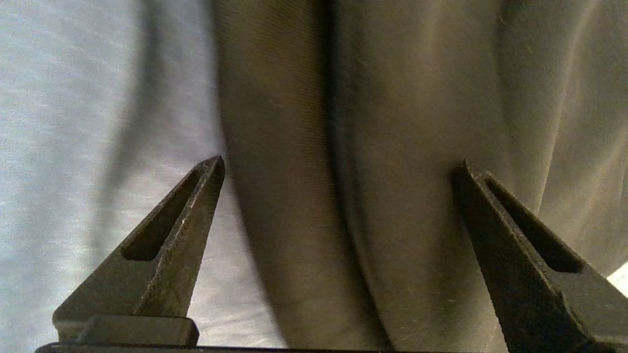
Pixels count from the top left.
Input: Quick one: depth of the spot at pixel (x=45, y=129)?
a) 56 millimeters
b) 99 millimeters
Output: b)
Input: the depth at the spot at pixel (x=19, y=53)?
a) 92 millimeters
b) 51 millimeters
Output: a)
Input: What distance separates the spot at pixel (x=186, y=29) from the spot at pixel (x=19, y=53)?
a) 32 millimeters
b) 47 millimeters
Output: b)
